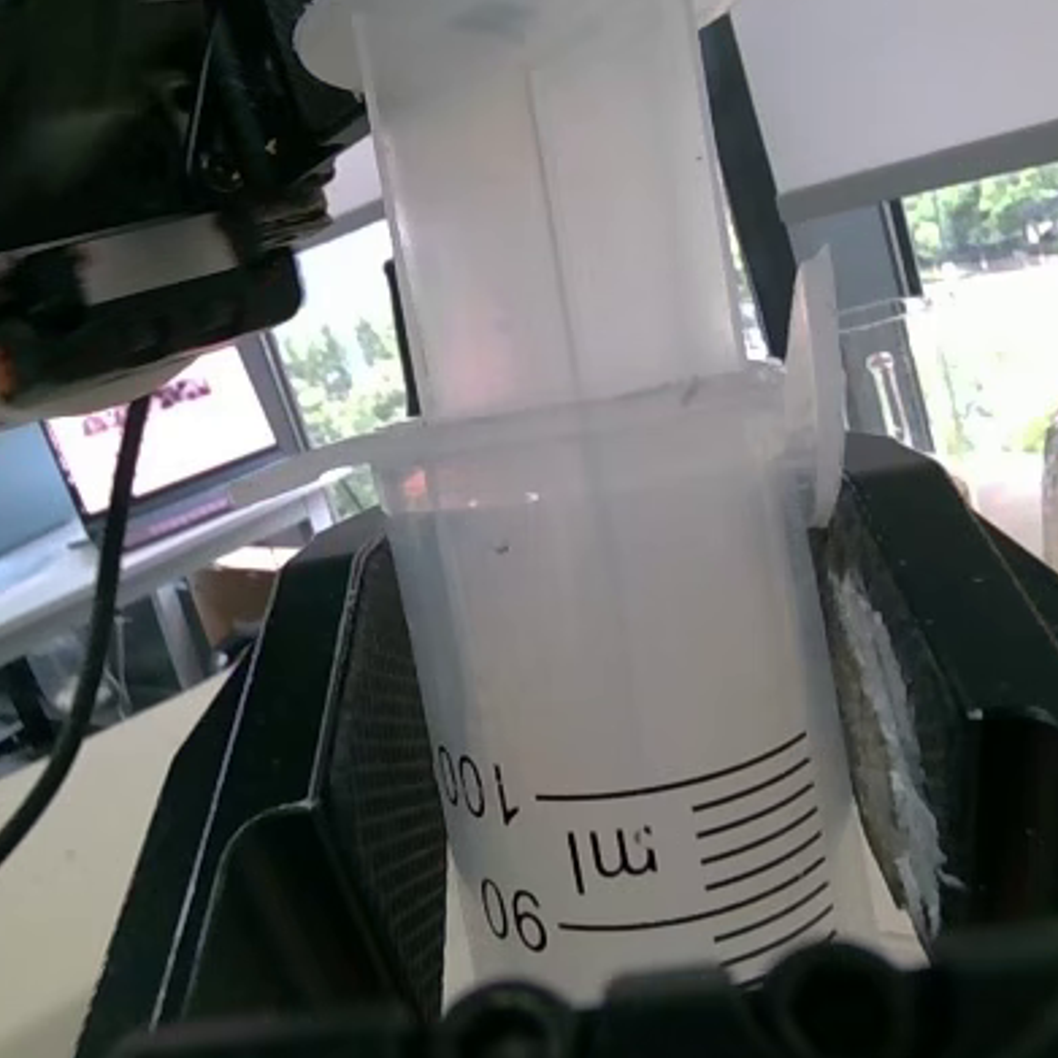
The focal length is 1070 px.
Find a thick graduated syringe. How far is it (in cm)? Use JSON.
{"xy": [599, 539], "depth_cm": 7.7}
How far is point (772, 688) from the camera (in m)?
0.080
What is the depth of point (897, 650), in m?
0.070
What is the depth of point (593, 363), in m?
0.080
